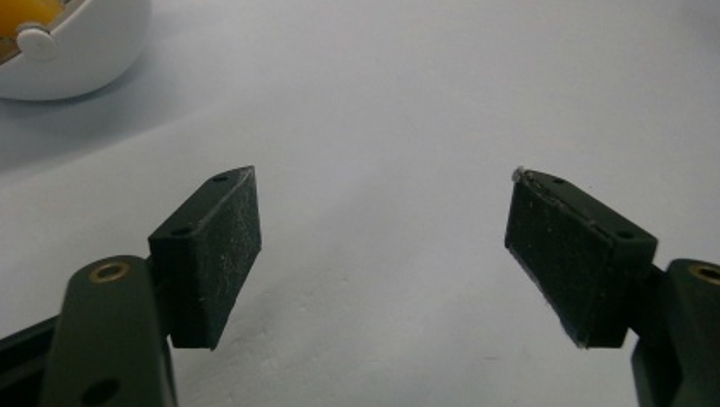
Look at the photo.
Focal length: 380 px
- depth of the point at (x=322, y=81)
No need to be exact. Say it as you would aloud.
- Two hundred four millimetres.
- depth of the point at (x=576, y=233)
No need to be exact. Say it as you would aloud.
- Eighty-one millimetres.
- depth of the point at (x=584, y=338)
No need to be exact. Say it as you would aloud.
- Seventy-eight millimetres.
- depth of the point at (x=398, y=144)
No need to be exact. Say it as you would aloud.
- One hundred ninety-five millimetres.
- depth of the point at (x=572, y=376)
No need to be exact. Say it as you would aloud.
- One hundred fifty-eight millimetres.
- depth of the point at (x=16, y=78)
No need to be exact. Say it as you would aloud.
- One hundred thirty-seven millimetres.
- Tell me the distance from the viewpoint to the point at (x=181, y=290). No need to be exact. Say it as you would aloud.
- Seventy-five millimetres.
